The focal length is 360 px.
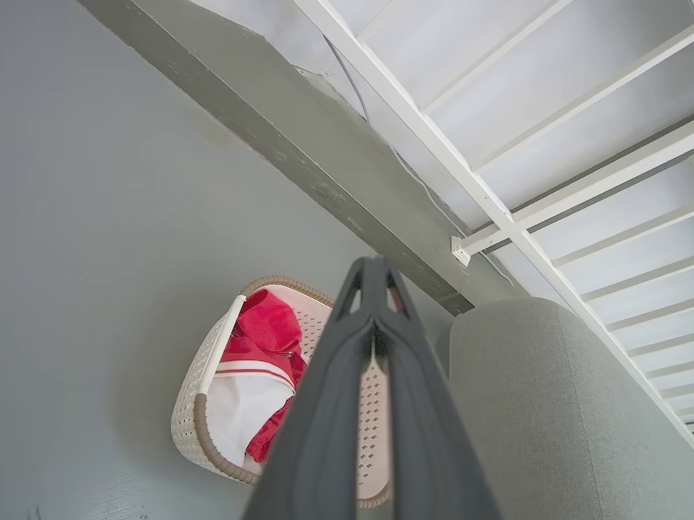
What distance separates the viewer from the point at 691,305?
38.61 inches

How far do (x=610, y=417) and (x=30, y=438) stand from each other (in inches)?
28.71

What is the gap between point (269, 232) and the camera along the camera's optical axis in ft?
2.153

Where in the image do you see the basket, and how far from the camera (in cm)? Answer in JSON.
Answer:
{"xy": [188, 422], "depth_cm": 34.4}

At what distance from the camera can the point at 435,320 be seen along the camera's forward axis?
2.936ft

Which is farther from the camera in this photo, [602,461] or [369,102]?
[369,102]

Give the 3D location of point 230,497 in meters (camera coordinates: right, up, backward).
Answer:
(-0.144, -0.295, -0.441)

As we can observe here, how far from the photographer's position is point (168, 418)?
0.433 meters

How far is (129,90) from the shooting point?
57.5 centimetres

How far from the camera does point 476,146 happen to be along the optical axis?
3.310 feet

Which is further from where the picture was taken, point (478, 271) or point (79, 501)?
point (478, 271)

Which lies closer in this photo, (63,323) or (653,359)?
(63,323)

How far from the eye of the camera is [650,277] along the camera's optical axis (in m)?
0.940

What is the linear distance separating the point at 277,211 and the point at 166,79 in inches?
12.32

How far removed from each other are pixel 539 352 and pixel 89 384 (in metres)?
0.633

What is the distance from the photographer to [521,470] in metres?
0.478

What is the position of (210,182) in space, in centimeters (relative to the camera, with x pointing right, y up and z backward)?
(-23.7, 13.6, -61.2)

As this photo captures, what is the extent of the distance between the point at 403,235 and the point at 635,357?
101.4 centimetres
